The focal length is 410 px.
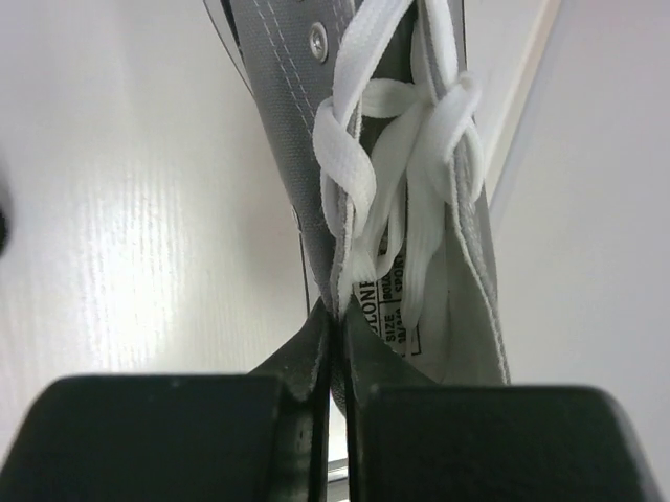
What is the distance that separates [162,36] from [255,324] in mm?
186

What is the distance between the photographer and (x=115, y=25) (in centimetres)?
22.7

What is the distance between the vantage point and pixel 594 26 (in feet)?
1.085

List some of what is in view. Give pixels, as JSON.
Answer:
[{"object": "sneaker", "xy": [274, 94]}]

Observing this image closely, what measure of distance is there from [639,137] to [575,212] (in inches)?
3.73

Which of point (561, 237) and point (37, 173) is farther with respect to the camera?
point (561, 237)

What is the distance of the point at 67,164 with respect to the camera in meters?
0.230

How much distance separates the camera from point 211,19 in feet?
0.794

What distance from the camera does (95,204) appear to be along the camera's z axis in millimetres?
238

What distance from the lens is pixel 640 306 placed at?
40.1 cm

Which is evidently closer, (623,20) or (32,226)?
(32,226)

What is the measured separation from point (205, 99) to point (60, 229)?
11.4cm

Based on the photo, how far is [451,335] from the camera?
0.477 feet

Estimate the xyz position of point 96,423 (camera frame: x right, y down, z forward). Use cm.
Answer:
(-2.0, 1.4, 3.3)

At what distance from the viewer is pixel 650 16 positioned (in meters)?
0.347

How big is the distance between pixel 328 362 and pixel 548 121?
1.066ft

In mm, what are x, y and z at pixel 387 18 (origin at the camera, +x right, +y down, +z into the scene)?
(12, -59, 103)

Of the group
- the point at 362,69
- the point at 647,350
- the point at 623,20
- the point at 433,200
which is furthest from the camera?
the point at 647,350
